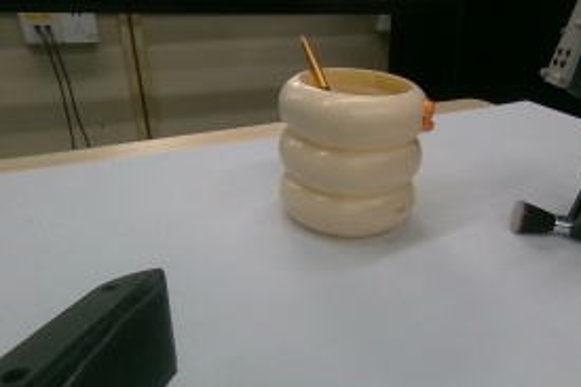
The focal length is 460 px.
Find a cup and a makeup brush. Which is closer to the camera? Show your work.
Cup: at (347, 142), depth ≈ 28.4 cm
Makeup brush: at (535, 220), depth ≈ 34.6 cm
Comparison: 28.4 < 34.6
Closer to the camera: cup
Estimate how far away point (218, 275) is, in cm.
28.2
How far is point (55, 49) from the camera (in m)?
1.202
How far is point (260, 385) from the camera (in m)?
0.213
